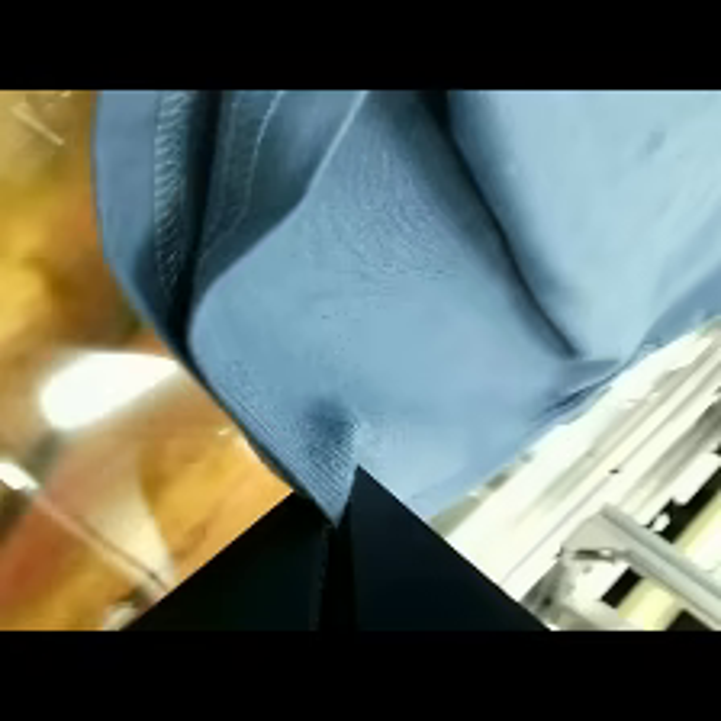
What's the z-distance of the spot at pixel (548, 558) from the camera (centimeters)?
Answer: Around 53.2 centimeters.
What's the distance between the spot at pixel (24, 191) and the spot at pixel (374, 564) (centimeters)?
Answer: roughly 9.2 centimeters
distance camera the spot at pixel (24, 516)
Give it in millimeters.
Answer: It's about 181 millimeters away.
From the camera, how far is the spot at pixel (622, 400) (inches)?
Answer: 18.3 inches.
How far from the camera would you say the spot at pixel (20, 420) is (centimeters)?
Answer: The depth is 16.7 centimeters.
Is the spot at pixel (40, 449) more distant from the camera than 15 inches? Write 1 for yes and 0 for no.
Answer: 0
